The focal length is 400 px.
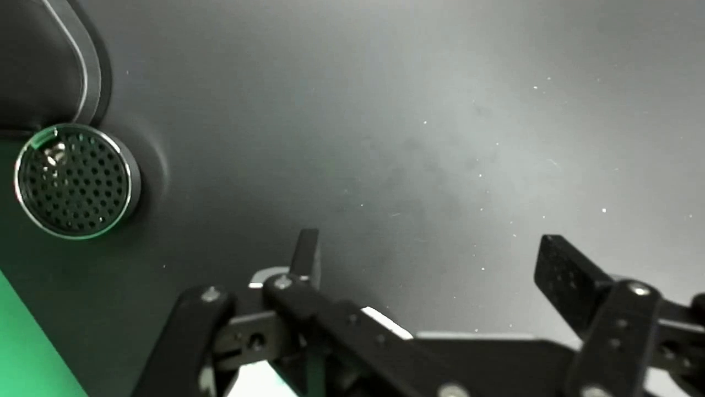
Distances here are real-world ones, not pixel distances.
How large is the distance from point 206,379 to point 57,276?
0.361m

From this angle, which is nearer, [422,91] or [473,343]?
[473,343]

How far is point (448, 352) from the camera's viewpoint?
9.0cm

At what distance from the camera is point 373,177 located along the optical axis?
0.348m

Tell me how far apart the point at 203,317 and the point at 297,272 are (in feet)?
0.110

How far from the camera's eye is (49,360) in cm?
35.5

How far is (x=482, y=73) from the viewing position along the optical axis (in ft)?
1.110

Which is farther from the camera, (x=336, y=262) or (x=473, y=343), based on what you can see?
(x=336, y=262)

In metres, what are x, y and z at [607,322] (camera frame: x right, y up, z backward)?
(0.058, -0.028, -0.092)

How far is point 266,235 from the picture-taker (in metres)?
0.353

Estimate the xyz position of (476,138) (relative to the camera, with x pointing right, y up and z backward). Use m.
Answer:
(0.104, 0.053, -0.344)

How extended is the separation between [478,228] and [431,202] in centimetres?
4.8

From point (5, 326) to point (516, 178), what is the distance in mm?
447

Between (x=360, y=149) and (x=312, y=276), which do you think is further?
(x=360, y=149)

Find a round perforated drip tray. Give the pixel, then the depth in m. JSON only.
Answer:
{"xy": [76, 182], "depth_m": 0.318}

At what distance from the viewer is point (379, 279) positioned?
1.173 ft

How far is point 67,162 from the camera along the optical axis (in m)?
0.314

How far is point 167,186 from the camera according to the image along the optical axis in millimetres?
349
